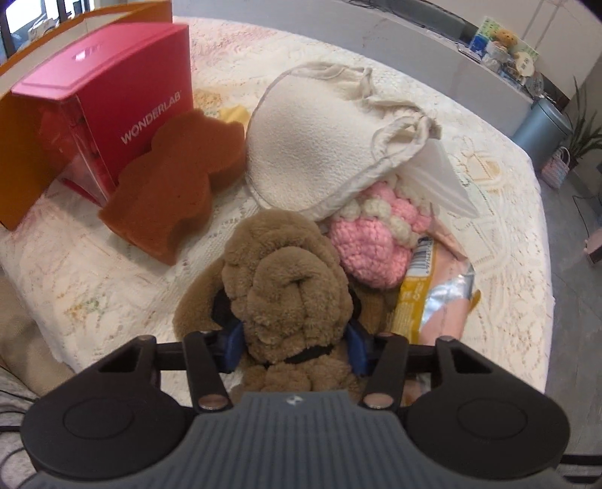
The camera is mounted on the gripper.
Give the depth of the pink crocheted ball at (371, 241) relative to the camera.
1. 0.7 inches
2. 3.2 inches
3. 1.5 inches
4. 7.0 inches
4
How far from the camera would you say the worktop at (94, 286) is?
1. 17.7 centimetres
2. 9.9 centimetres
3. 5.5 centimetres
1
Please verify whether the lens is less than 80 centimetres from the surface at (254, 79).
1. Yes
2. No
1
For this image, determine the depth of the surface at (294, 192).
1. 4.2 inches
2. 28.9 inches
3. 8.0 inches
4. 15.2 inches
3
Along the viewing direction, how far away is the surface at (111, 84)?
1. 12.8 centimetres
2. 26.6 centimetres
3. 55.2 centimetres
1
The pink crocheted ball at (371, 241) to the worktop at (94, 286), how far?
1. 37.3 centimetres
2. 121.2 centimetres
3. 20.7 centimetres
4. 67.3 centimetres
3
